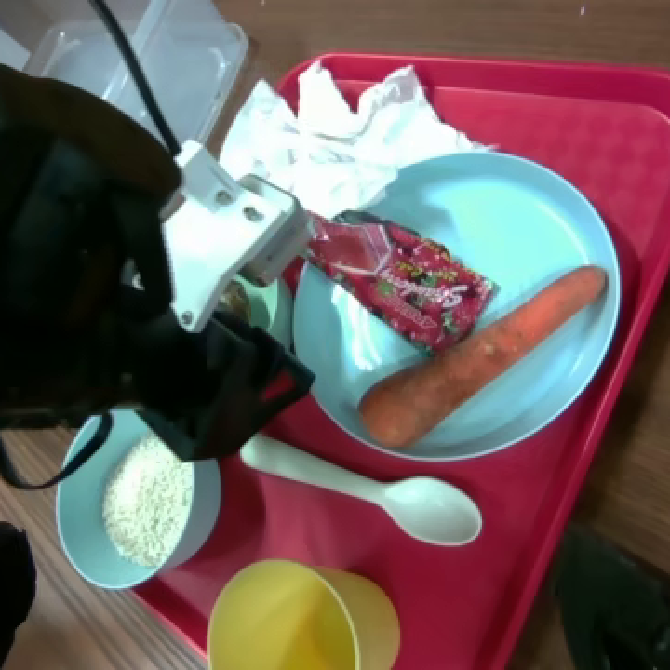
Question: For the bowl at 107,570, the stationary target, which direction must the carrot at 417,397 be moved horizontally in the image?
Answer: Left

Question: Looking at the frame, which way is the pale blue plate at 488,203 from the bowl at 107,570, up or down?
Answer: Up

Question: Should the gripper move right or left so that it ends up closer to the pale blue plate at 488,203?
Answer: Right

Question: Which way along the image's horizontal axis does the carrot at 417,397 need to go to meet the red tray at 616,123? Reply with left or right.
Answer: Right

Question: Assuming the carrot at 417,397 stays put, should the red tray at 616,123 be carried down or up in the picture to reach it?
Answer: Down

